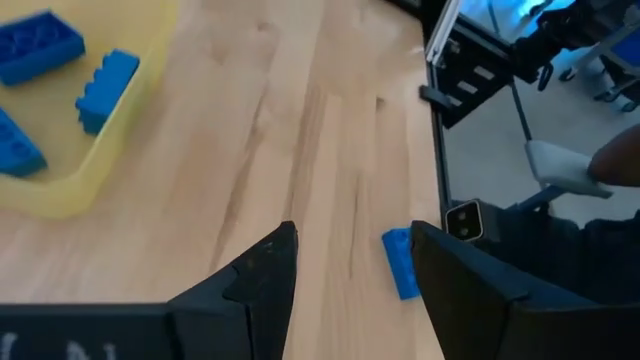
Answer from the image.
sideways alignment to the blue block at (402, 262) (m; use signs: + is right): 0.062
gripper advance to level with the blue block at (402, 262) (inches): 6.2
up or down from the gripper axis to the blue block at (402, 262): down
